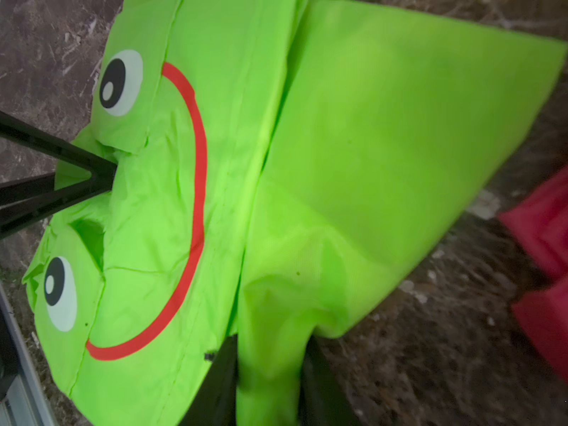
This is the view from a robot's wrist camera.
**Depth to the spot at pixel <305, 72>, please. Answer in a sentence.**
It's roughly 10.6 centimetres from the lens.

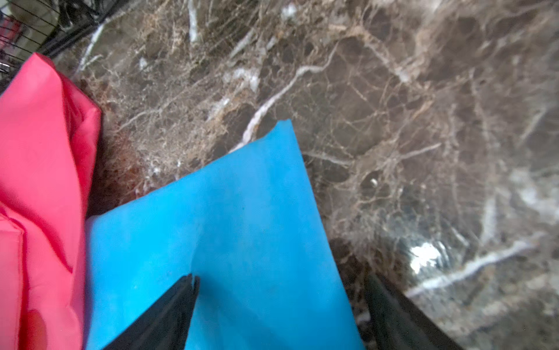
**Depth to the spot at pixel <231, 238>, please. Answer in a sentence.**
It's roughly 10.2 centimetres from the lens.

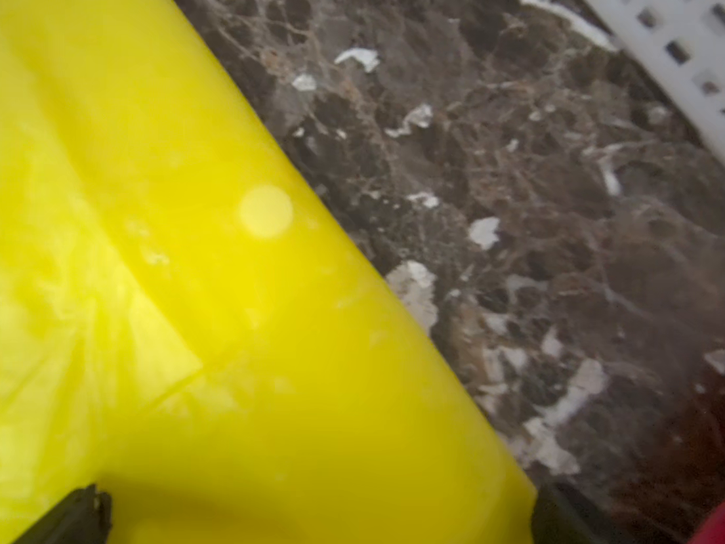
**Depth to the spot at pixel <559, 268>, please. Answer in a sentence.**
It's roughly 13.4 centimetres from the lens.

